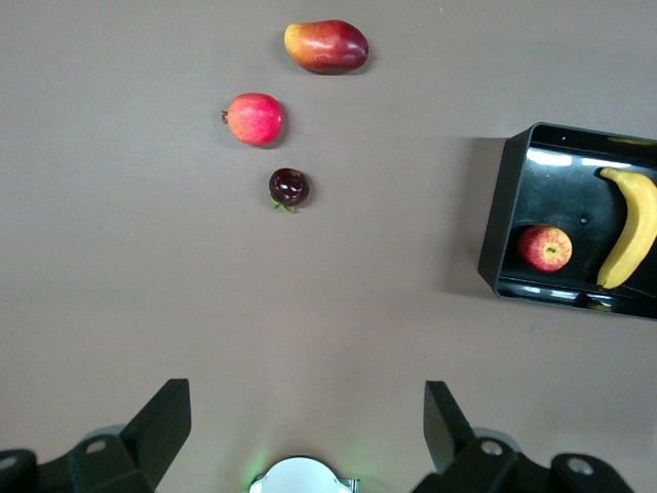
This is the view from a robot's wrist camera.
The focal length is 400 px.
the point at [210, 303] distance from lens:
67.9 cm.
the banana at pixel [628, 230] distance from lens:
60.9 cm.
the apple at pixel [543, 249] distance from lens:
58.1 cm.
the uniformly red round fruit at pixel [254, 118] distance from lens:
55.3 cm.
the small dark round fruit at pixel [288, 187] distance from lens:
58.7 cm.
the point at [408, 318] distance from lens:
67.4 cm.
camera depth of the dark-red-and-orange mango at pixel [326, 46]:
55.0 cm.
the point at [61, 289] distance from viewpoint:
68.2 cm.
